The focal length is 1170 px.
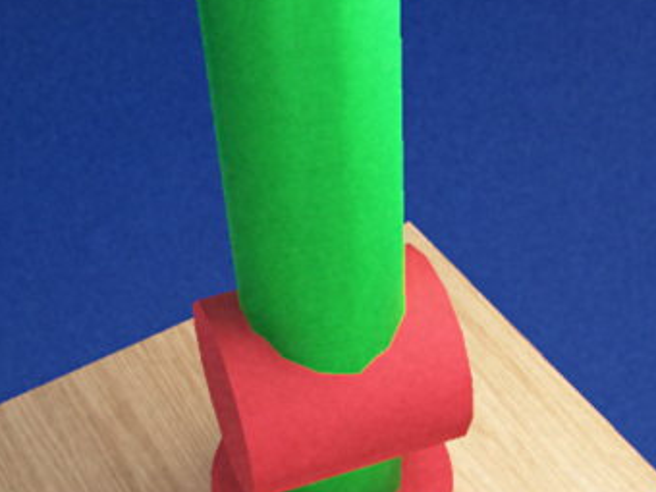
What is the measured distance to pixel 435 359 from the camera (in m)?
0.521

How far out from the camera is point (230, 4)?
0.410 metres

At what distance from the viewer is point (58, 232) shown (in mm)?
1829

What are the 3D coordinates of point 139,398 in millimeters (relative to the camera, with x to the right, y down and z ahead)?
(-113, 92, 696)

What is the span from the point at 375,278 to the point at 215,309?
8.2 centimetres

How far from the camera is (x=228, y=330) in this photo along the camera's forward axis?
51.4 cm

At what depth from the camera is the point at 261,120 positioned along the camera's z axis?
433 millimetres

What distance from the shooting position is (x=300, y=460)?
51.6 centimetres

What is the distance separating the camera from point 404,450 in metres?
0.544

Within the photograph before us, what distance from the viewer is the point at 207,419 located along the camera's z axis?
0.684 meters

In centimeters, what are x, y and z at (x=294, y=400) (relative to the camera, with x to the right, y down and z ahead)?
(-1.5, 6.7, 50.6)

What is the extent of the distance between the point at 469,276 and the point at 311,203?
1.310 metres

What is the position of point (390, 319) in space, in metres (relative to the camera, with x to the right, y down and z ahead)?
(0.027, 0.032, 0.509)

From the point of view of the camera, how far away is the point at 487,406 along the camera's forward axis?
688 millimetres
